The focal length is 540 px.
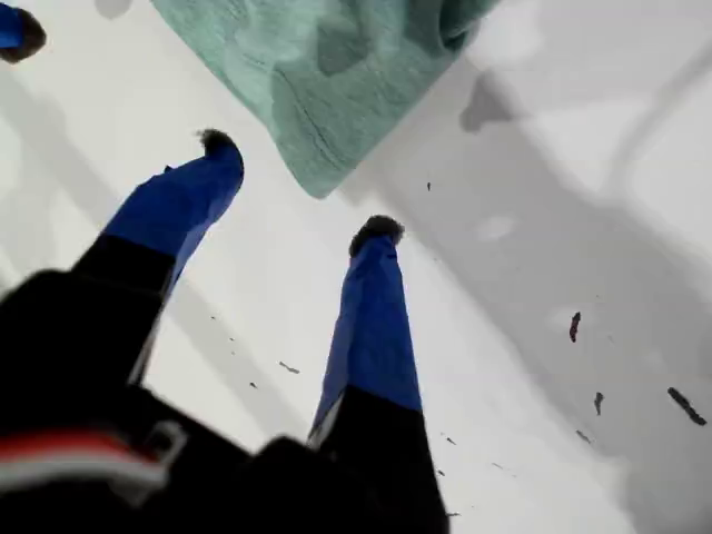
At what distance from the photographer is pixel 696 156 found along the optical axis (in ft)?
0.402

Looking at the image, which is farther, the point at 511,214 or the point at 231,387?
the point at 231,387

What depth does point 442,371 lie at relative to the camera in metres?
0.197

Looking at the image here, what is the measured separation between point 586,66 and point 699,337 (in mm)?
76

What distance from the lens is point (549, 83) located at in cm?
13.2

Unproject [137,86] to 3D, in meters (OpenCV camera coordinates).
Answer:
(-0.078, -0.066, 0.201)

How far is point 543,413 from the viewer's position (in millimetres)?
184

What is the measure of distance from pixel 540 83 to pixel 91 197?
0.204m

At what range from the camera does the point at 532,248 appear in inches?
6.10

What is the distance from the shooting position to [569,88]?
5.12 inches

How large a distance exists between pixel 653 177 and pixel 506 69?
43mm

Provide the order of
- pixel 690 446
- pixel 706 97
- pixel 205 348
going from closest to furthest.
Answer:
pixel 706 97 → pixel 690 446 → pixel 205 348

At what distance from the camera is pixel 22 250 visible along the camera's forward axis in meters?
0.315

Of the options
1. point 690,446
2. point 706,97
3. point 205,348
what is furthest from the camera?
point 205,348

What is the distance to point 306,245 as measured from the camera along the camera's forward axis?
0.653 ft

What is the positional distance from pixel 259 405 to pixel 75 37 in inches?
7.06

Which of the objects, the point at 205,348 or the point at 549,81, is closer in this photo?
the point at 549,81

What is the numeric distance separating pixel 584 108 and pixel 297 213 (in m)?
0.099

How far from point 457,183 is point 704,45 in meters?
0.064

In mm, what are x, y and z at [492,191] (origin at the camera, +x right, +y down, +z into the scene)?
(39, -21, 152)

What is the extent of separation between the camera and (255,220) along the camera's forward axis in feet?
0.676

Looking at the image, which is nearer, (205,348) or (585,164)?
(585,164)

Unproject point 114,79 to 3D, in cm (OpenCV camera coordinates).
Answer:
(-8.9, -7.0, 20.5)
